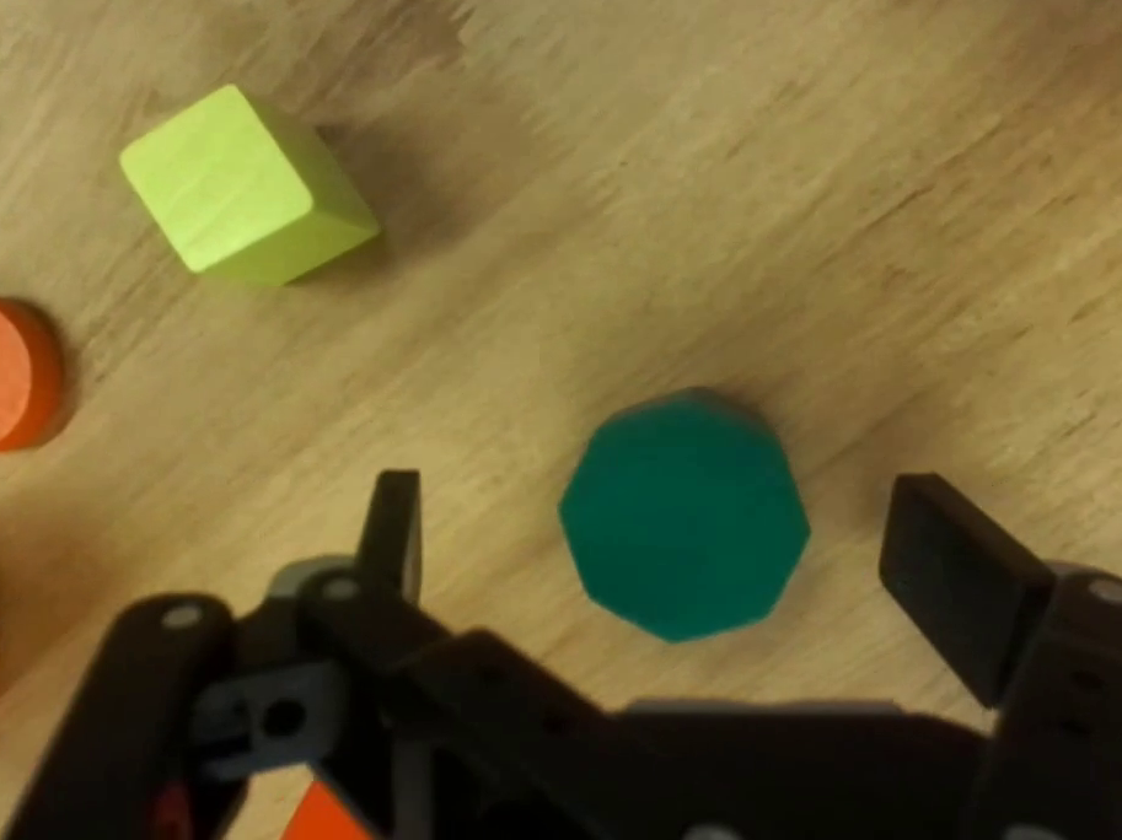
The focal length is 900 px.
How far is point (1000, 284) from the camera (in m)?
0.16
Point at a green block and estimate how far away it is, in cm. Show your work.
Position in the image: (683, 522)
Edge pixels: (644, 402), (721, 633)
Apparent size = √((721 - 644)² + (633 - 402)²) = 243 px
Real size ≈ 3.9 cm
Distance = focal length · real size / apparent size = 900 · 3.9 / 243 = 14.4 cm
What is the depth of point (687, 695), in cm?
18.3
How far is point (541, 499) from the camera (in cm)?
18.8
